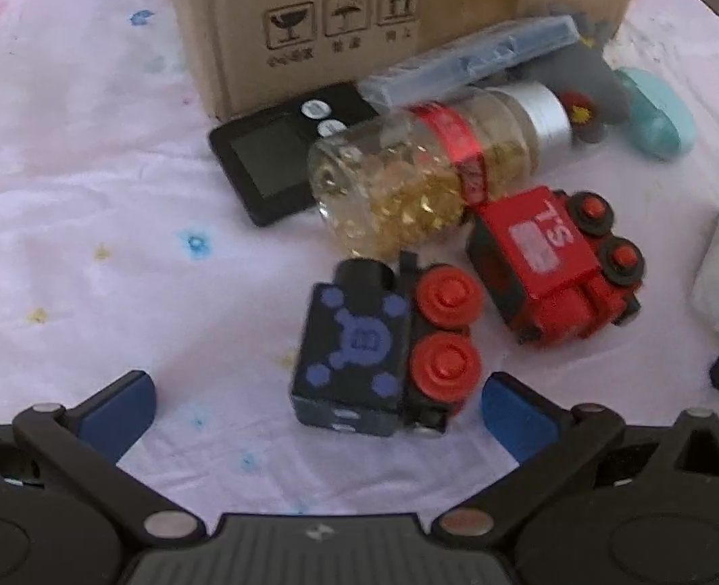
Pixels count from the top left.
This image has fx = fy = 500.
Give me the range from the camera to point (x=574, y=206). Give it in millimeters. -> It's about 159 mm away.
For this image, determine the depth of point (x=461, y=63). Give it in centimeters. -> I'd say 16.9 cm.
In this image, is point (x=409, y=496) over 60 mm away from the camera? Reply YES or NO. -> YES
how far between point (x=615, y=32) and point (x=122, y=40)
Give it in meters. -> Around 0.291 m, point to point.
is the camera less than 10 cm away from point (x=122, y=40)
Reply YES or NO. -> NO
